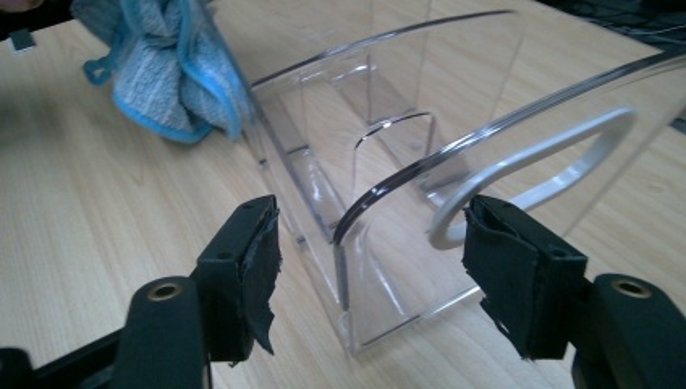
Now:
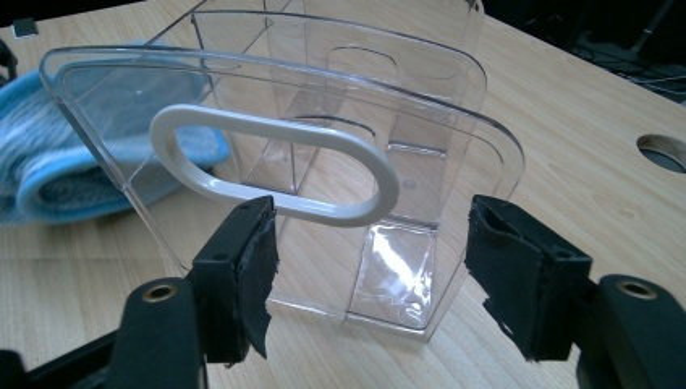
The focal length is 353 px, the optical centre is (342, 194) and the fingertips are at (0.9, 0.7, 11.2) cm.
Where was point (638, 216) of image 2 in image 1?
[667, 190]
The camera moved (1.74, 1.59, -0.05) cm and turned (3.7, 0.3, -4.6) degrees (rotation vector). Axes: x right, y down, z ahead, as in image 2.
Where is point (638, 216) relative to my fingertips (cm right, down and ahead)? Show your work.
In image 1: (667, 190)
Lens distortion: small
Corrected for the turn = (667, 190) rotated by (-3.7, -0.3, 4.6) degrees = (663, 239)
Parallax in x = 663 - 638 = 25 px
Pixels from centre = 663 - 342 = 321 px
Depth = (focal length * move right - pixels from centre * move ahead) / parallax = (353 * 1.74 - 321 * (-0.05)) / 25 = (614.22 - (-16.05)) / 25 = 630.27 / 25 = 25.2 cm
Right of the camera ≈ 21.4 cm
Down from the camera ≈ 1.6 cm
From the fingertips = (right, down, depth) - fingertips = (21.4, 1.6, 25.2) - (0.9, 0.7, 11.2) = (20.5, 0.9, 14.0) cm
Between the fingers? no
